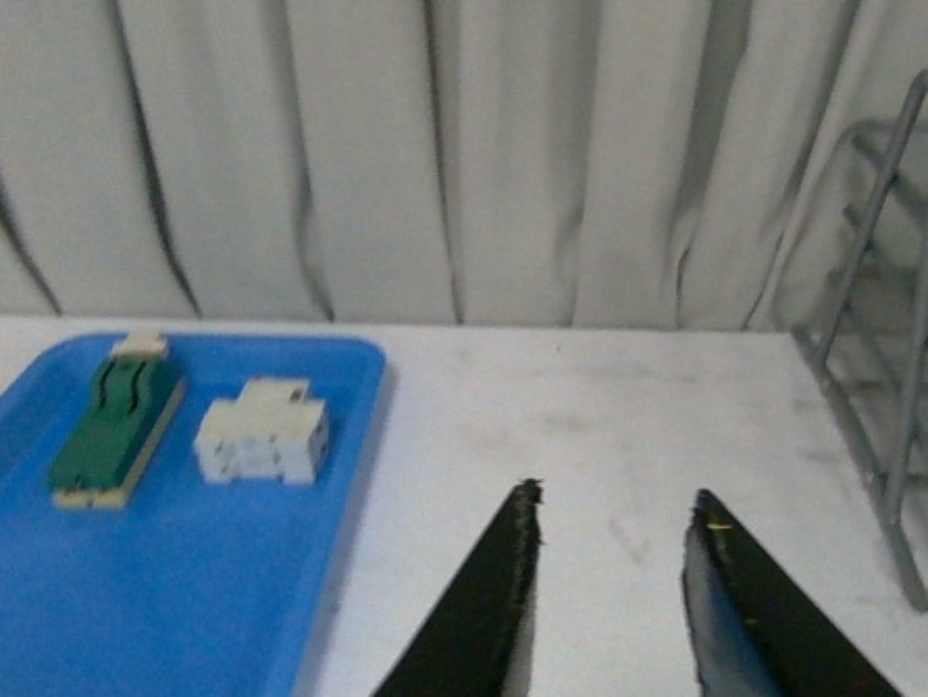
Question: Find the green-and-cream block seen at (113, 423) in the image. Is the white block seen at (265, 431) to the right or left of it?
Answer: right

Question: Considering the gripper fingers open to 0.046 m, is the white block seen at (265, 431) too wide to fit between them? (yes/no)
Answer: Yes.

